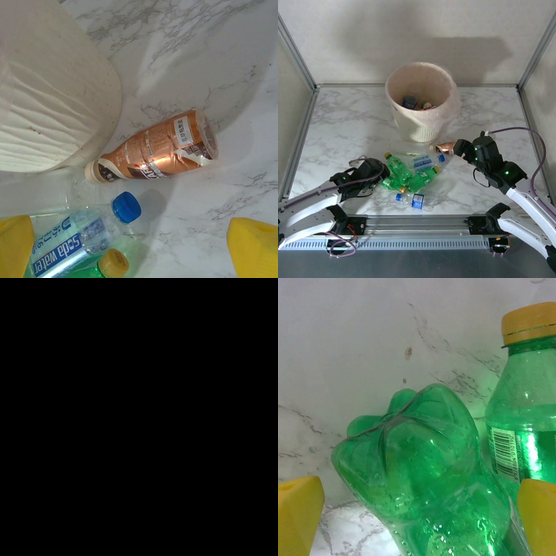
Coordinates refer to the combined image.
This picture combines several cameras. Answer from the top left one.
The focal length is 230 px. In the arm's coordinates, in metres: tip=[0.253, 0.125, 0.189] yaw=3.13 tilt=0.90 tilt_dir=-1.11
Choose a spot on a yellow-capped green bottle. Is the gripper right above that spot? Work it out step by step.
Yellow-capped green bottle: at (112, 263)
Spot straight below the gripper: (215, 225)
Offset right in the image ≈ -0.099 m
Offset up in the image ≈ -0.037 m
Image right, in the arm's axes = (cos(yaw), sin(yaw)) = (cos(3.13), sin(3.13)) = (-1.000, 0.012)
Image up, in the arm's axes = (-sin(yaw), cos(yaw)) = (-0.012, -1.000)
Move = offset right · image right + offset up · image up = -0.099 · (-1.000, 0.012) + (-0.037) · (-0.012, -1.000) = (0.099, 0.036) m
New position = tip + move = (0.253, 0.125) + (0.099, 0.036) = (0.352, 0.161) m
Distance to move = √(0.099² + 0.036²) = 0.105 m
Lined up (within 0.02 m)? 0.105 ≥ 0.02, so no
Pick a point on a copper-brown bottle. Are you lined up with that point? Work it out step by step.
Copper-brown bottle: at (161, 151)
Spot straight below the gripper: (215, 225)
Offset right in the image ≈ -0.032 m
Offset up in the image ≈ 0.070 m
Image right, in the arm's axes = (cos(yaw), sin(yaw)) = (cos(3.13), sin(3.13)) = (-1.000, 0.012)
Image up, in the arm's axes = (-sin(yaw), cos(yaw)) = (-0.012, -1.000)
Move = offset right · image right + offset up · image up = -0.032 · (-1.000, 0.012) + 0.070 · (-0.012, -1.000) = (0.031, -0.070) m
New position = tip + move = (0.253, 0.125) + (0.031, -0.070) = (0.284, 0.055) m
Distance to move = √(0.031² + (-0.070)²) = 0.077 m
Lined up (within 0.02 m)? 0.077 ≥ 0.02, so no
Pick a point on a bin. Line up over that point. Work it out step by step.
Bin: at (30, 116)
Spot straight below the gripper: (215, 225)
Offset right in the image ≈ -0.129 m
Offset up in the image ≈ 0.097 m
Image right, in the arm's axes = (cos(yaw), sin(yaw)) = (cos(3.13), sin(3.13)) = (-1.000, 0.012)
Image up, in the arm's axes = (-sin(yaw), cos(yaw)) = (-0.012, -1.000)
Move = offset right · image right + offset up · image up = -0.129 · (-1.000, 0.012) + 0.097 · (-0.012, -1.000) = (0.128, -0.099) m
New position = tip + move = (0.253, 0.125) + (0.128, -0.099) = (0.381, 0.026) m
Distance to move = √(0.128² + (-0.099)²) = 0.162 m
Lined up before the move (within 0.02 m)? 0.162 ≥ 0.02, so no
